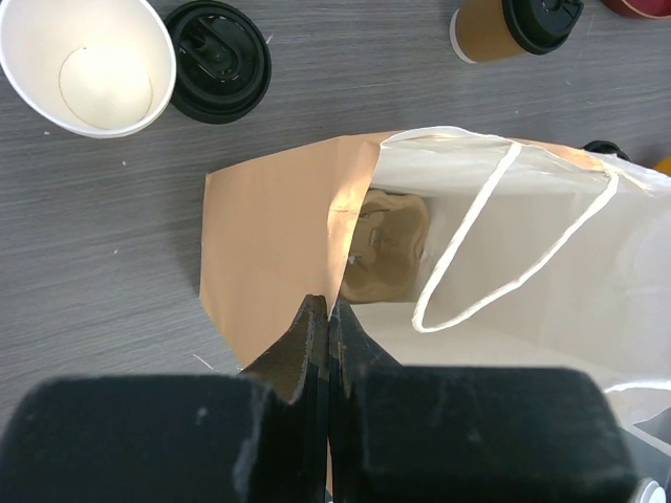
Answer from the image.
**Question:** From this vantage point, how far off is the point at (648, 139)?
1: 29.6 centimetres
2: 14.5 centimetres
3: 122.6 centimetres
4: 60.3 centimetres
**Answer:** 4

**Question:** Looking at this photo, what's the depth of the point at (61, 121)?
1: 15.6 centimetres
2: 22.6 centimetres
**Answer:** 2

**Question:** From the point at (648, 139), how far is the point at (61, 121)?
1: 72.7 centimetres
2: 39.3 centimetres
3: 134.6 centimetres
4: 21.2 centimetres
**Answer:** 1

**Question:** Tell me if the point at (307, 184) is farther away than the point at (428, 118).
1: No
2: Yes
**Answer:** 1

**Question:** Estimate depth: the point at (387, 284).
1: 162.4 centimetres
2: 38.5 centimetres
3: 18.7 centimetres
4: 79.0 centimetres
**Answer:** 2

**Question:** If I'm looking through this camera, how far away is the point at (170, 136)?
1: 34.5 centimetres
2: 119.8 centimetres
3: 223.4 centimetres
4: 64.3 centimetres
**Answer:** 1

